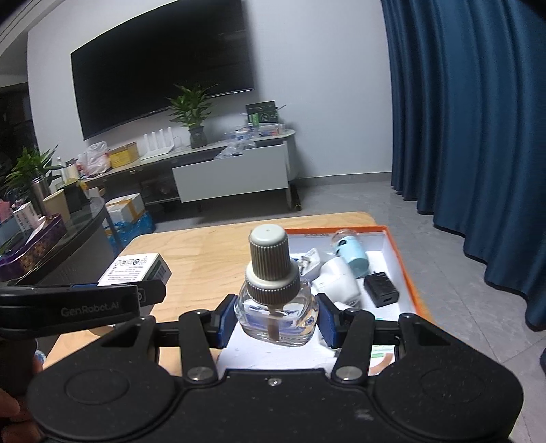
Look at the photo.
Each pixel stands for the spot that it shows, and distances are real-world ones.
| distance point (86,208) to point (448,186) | 61.2 in |
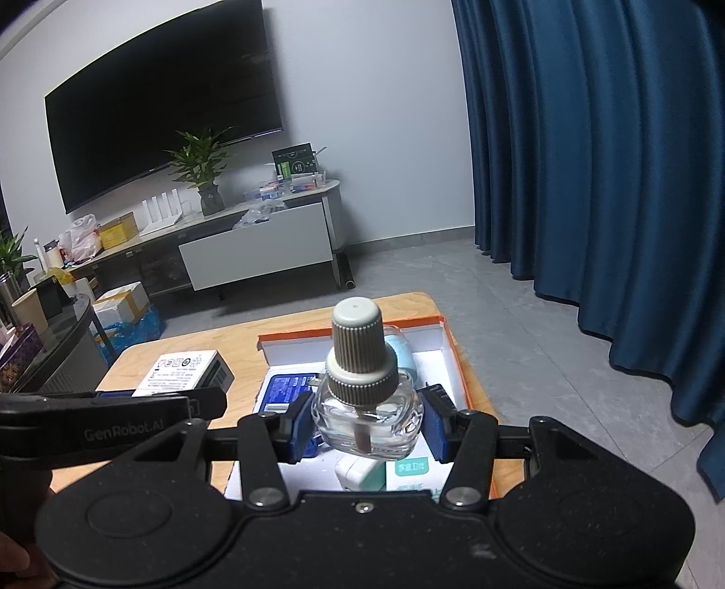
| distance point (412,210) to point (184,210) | 46.6 in |
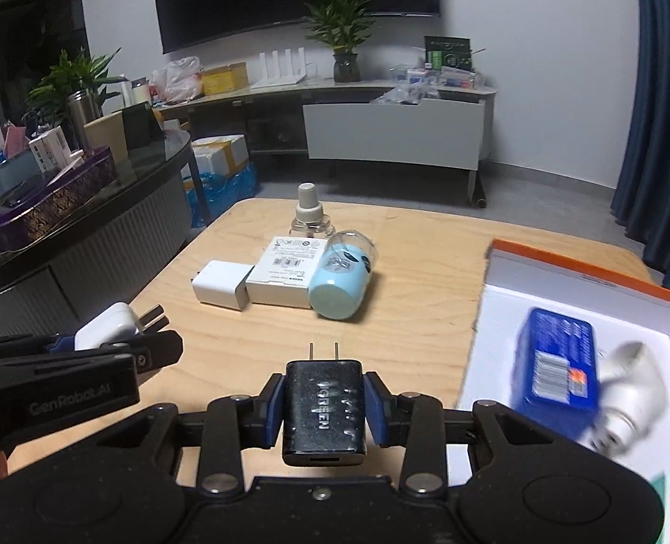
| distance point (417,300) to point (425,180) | 49.8 in |
